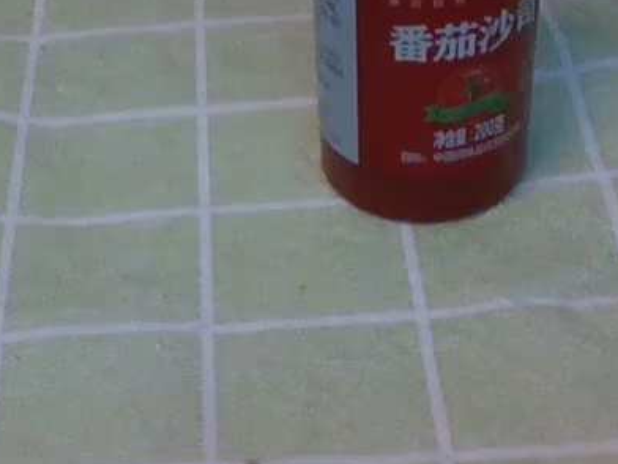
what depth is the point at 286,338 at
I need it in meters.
0.320
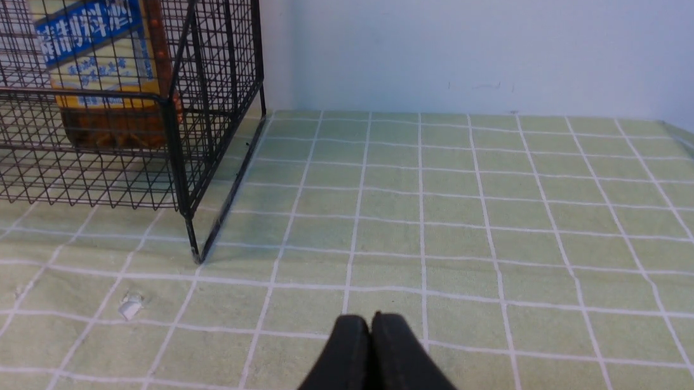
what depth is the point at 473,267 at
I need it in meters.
0.384
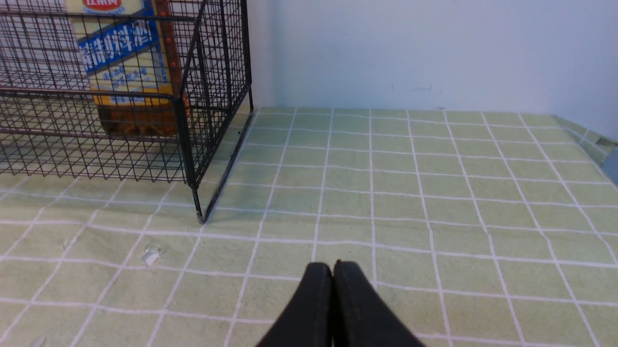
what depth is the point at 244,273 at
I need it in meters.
0.335
